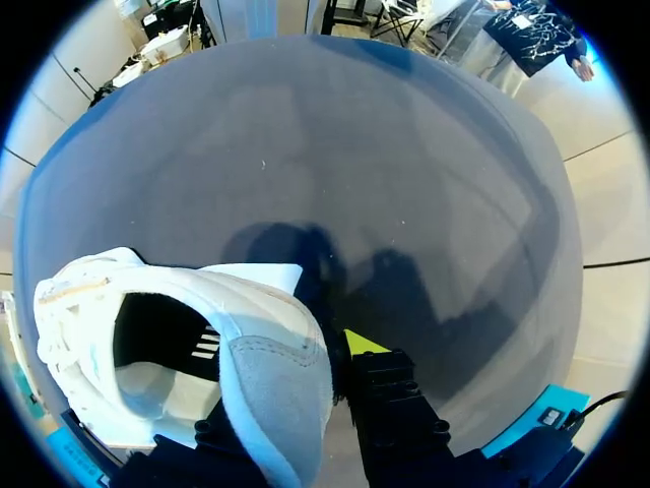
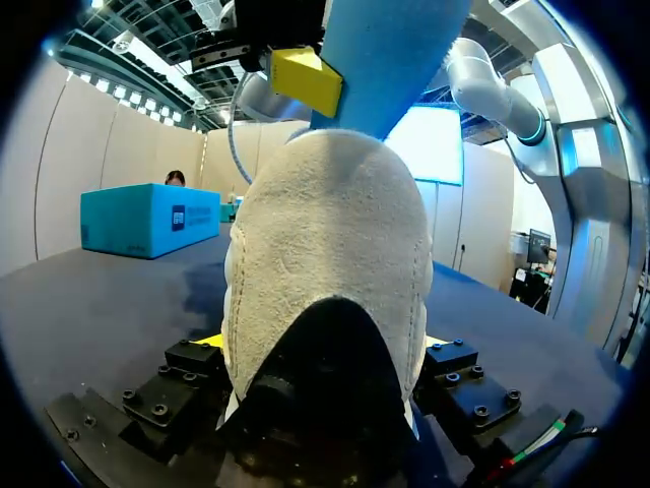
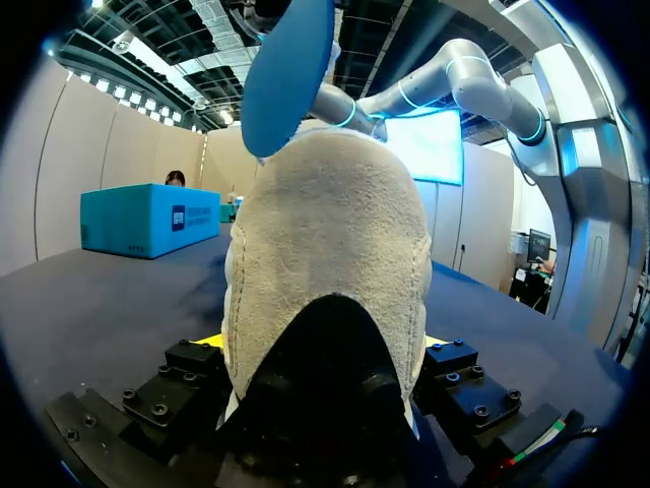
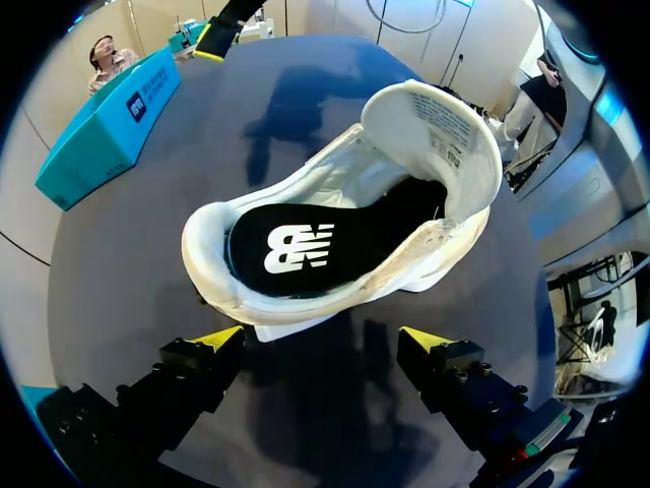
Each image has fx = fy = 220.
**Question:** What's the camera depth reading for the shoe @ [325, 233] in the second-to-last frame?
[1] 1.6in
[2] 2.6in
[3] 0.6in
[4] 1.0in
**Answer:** [2]

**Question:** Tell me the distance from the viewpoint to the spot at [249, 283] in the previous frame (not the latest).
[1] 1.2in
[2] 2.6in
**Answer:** [2]

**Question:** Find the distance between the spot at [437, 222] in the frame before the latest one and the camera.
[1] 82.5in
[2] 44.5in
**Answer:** [1]

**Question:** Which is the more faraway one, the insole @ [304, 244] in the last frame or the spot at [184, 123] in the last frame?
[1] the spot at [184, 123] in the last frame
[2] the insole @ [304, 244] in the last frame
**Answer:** [1]

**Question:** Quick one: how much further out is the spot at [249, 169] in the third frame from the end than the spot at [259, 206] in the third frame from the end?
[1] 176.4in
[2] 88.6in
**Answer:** [2]

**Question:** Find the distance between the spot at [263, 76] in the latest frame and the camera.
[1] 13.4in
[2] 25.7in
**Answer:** [1]

